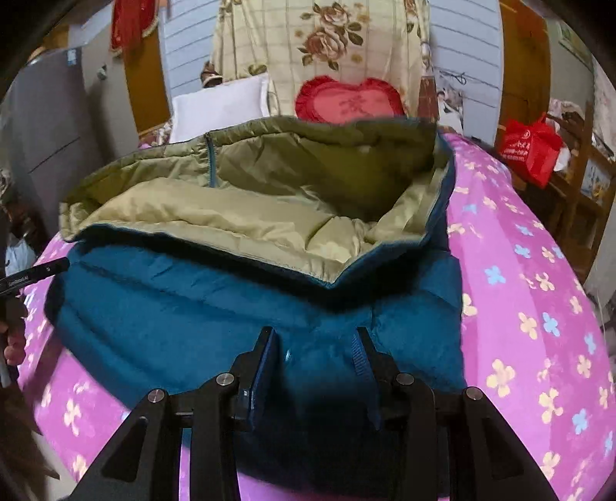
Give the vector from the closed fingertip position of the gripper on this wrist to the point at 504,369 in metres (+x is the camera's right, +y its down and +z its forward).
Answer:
(0.197, 0.062, 0.037)

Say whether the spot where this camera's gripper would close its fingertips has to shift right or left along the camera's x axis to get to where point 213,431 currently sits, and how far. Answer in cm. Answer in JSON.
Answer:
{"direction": "left", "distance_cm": 2.8}

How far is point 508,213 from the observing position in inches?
14.69

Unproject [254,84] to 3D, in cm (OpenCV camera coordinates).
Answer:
(-22.1, -74.8, 70.8)

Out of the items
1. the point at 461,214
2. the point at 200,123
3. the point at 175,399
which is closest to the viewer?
the point at 175,399

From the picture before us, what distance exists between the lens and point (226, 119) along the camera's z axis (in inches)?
26.96

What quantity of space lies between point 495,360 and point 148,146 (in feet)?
3.98

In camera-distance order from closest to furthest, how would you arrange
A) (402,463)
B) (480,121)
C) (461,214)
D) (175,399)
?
(402,463) → (175,399) → (461,214) → (480,121)

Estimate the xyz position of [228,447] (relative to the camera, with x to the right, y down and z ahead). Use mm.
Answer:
(-23, 48, 50)

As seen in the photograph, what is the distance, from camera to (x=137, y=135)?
1058 millimetres

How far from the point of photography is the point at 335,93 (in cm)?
77.1

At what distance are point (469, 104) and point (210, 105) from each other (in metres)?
1.15

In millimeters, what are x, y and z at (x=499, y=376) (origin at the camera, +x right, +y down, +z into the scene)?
(188, 103, 163)

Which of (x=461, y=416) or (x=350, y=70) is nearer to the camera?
(x=461, y=416)

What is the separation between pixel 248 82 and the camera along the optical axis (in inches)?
27.64

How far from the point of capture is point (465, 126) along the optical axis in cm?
80.4

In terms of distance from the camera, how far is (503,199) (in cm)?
41.6

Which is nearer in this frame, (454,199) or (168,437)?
(168,437)

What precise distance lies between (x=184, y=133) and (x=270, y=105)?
14.09 inches

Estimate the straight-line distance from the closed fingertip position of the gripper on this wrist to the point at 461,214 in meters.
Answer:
0.38

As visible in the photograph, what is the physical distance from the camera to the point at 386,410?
65 mm

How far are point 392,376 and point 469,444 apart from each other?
40 millimetres

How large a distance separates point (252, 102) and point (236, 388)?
948 millimetres

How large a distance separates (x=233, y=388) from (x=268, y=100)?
1.00m

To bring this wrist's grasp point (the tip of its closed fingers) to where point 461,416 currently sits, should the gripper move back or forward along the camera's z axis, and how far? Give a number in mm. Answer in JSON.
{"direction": "back", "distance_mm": 73}

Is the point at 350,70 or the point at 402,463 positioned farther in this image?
the point at 350,70

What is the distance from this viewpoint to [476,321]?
0.21m
